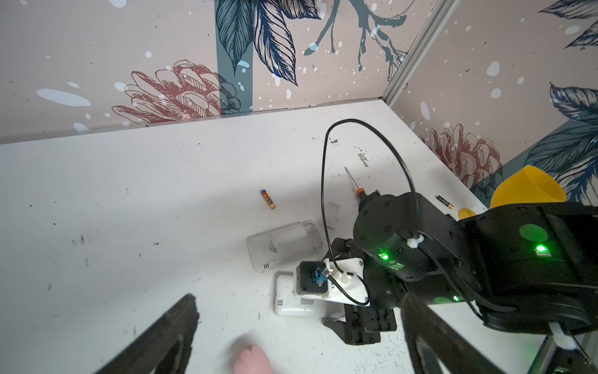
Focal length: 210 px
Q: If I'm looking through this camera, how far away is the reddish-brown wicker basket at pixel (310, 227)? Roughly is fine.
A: Not visible.
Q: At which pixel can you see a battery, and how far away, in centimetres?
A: (268, 198), 42cm
